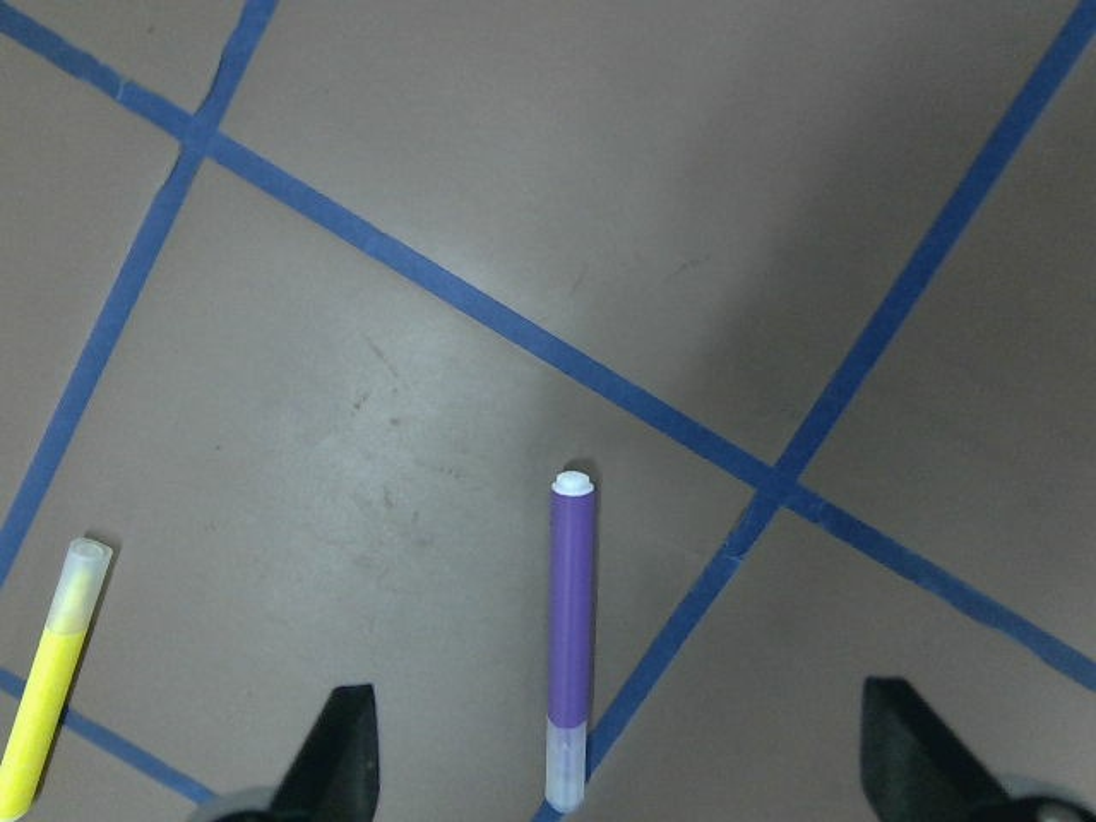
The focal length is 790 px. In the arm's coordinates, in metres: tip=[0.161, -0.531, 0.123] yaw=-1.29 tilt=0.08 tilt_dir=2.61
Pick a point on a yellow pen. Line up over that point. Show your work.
Yellow pen: at (52, 685)
Going straight down, the gripper lands at: (609, 504)
Offset right in the picture ≈ -0.225 m
Offset up in the picture ≈ -0.073 m
Picture right, in the arm's axes = (cos(yaw), sin(yaw)) = (cos(-1.29), sin(-1.29)) = (0.277, -0.961)
Picture up, in the arm's axes = (-sin(yaw), cos(yaw)) = (0.961, 0.277)
Move = offset right * picture right + offset up * picture up = -0.225 * (0.277, -0.961) + (-0.073) * (0.961, 0.277) = (-0.132, 0.196) m
Target = tip + move = (0.161, -0.531) + (-0.132, 0.196) = (0.029, -0.335) m
Length of the move = sqrt((-0.132)^2 + 0.196^2) = 0.236 m
Lined up already (within 0.02 m)? 0.236 >= 0.02, so no
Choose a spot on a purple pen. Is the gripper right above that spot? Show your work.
Purple pen: at (569, 641)
Going straight down, the gripper lands at: (609, 504)
Offset right in the picture ≈ -0.016 m
Offset up in the picture ≈ -0.051 m
Picture right, in the arm's axes = (cos(yaw), sin(yaw)) = (cos(-1.29), sin(-1.29)) = (0.277, -0.961)
Picture up, in the arm's axes = (-sin(yaw), cos(yaw)) = (0.961, 0.277)
Move = offset right * picture right + offset up * picture up = -0.016 * (0.277, -0.961) + (-0.051) * (0.961, 0.277) = (-0.053, 0.001) m
Target = tip + move = (0.161, -0.531) + (-0.053, 0.001) = (0.108, -0.530) m
Length of the move = sqrt((-0.053)^2 + 0.001^2) = 0.053 m
Lined up (within 0.02 m)? 0.053 >= 0.02, so no
